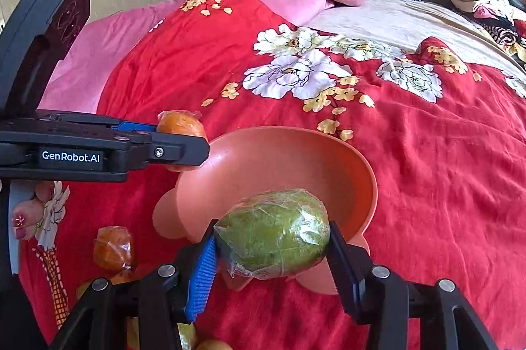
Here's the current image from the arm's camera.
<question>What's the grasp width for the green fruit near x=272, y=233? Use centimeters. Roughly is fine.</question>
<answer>5 centimeters.</answer>
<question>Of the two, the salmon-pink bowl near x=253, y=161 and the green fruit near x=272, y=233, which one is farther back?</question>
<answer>The salmon-pink bowl.</answer>
